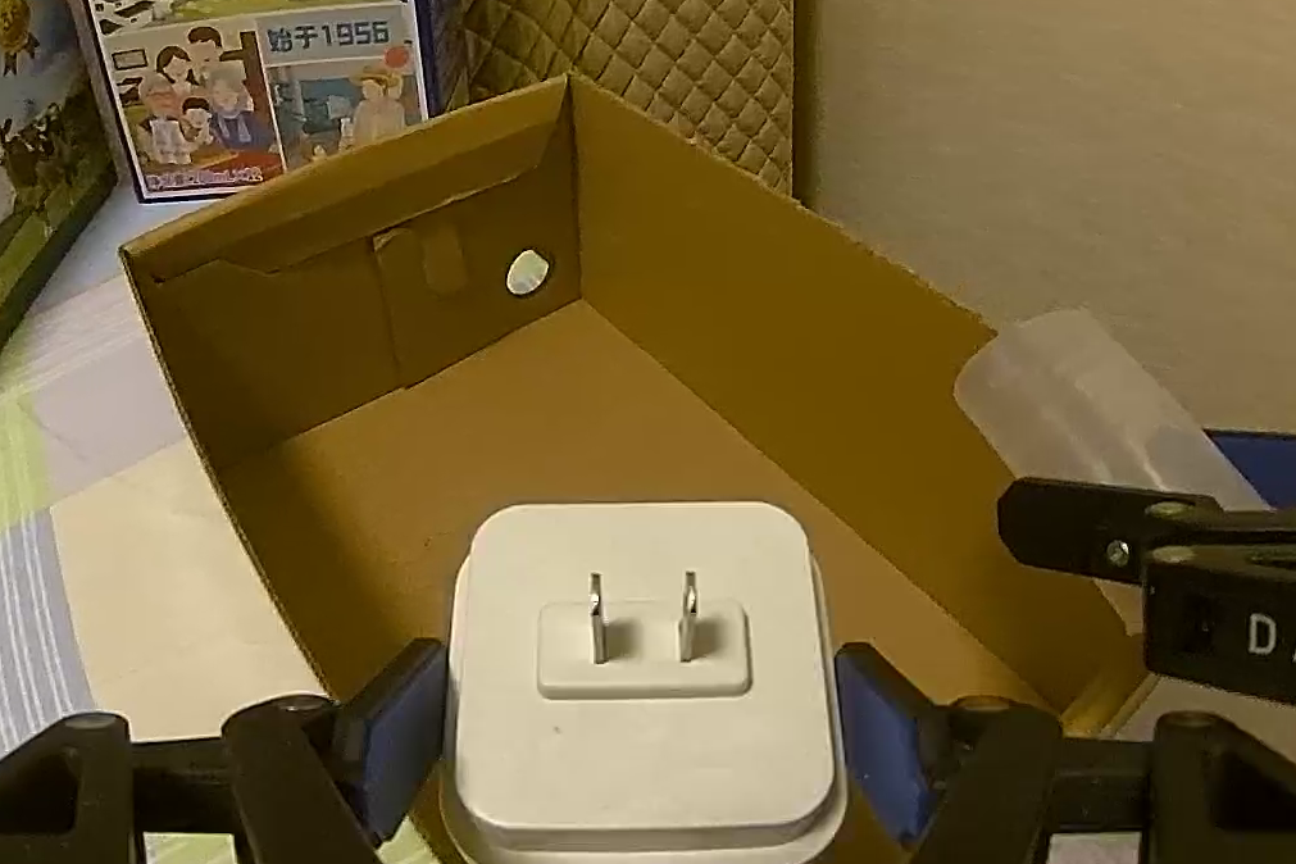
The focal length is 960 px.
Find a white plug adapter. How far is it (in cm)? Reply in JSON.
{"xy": [645, 724], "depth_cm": 12.6}
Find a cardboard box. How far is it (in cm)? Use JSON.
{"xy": [367, 390], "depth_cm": 43.4}
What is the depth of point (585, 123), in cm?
41.5
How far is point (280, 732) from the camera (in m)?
0.092
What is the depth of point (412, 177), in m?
0.381
